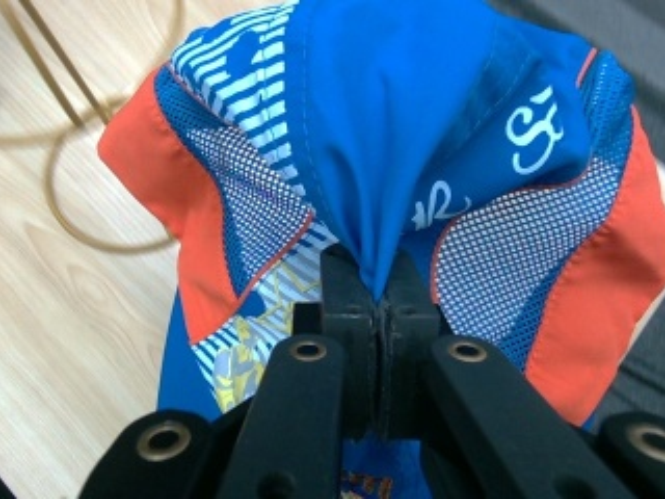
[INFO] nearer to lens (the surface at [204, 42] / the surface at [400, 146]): The surface at [400, 146]
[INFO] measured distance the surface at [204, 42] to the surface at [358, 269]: 7 cm
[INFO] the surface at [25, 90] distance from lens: 42 cm
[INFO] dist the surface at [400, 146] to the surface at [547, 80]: 5 cm
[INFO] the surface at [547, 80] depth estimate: 11 cm
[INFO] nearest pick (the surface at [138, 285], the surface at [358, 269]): The surface at [358, 269]
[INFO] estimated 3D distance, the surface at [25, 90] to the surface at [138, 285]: 23 cm
